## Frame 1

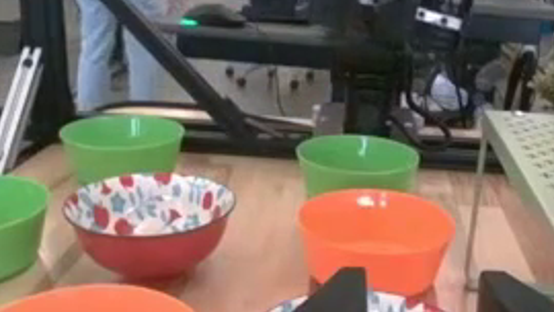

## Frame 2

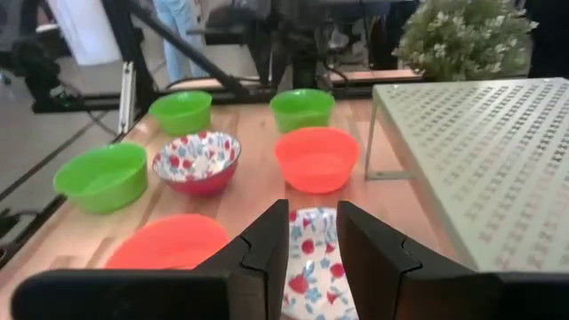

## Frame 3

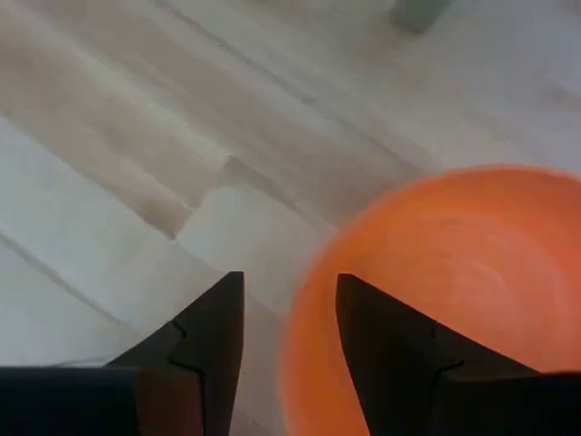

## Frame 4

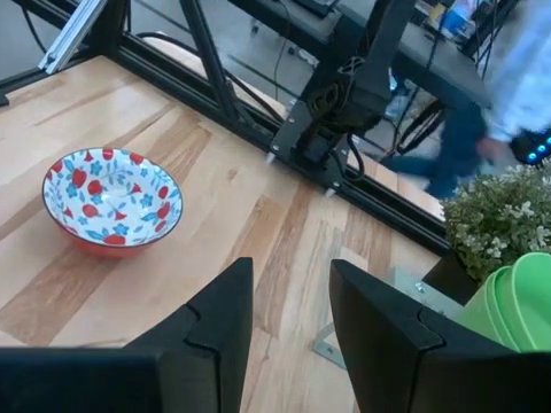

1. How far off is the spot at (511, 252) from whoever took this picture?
Depth: 40.0 cm.
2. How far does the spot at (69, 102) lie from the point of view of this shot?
I'd estimate 45.8 cm.
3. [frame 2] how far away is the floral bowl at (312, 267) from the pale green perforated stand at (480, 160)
That's roughly 17.8 cm.
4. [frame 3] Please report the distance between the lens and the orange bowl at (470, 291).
Roughly 14.5 cm.
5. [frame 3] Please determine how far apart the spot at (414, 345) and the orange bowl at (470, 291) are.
Somewhere around 8.8 cm.
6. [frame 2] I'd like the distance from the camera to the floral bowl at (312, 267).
Roughly 29.2 cm from the viewpoint.
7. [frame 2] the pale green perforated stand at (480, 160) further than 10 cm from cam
Yes.
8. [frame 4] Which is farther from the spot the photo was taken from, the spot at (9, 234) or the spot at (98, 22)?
The farther one is the spot at (98, 22).
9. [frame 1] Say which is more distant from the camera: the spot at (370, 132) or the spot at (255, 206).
The spot at (370, 132), I'd say.
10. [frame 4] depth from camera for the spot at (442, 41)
123.2 cm.
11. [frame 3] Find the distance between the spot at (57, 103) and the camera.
Approximately 16.0 cm.
